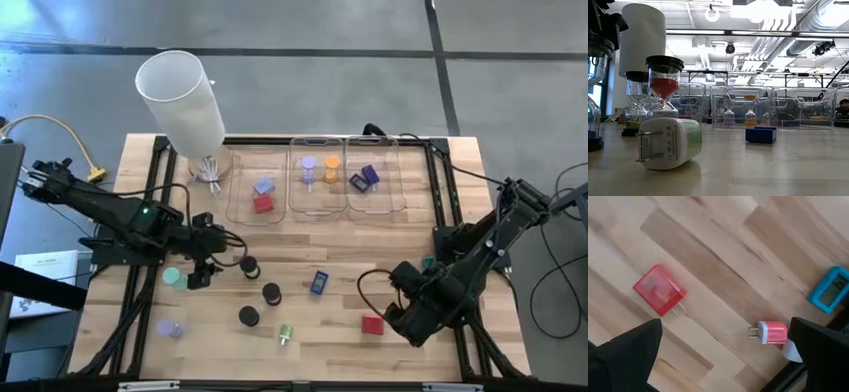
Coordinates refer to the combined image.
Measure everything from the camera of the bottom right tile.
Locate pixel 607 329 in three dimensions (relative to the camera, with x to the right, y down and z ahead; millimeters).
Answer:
(-168, 54, 261)

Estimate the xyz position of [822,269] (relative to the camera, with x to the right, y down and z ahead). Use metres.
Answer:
(0.153, -0.036, 0.264)

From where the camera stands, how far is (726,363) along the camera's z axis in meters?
0.283

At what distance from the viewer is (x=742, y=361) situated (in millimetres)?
284

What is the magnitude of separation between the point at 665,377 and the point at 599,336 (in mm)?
120

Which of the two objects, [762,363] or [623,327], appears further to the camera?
[762,363]

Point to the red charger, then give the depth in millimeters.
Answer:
[660, 289], 226 millimeters

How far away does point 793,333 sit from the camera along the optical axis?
10.6 centimetres

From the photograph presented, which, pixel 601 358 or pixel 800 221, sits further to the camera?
pixel 800 221

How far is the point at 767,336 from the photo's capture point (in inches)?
9.69

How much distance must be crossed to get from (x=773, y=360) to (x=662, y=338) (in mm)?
180

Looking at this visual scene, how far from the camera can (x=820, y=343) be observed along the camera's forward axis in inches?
3.30

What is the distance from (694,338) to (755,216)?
0.198m

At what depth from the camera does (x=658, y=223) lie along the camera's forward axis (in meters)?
0.237

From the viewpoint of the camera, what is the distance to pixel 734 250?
25.0cm

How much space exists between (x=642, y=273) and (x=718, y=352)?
0.167 metres

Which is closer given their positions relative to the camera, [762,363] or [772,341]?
[772,341]

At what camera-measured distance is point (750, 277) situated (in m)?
0.259
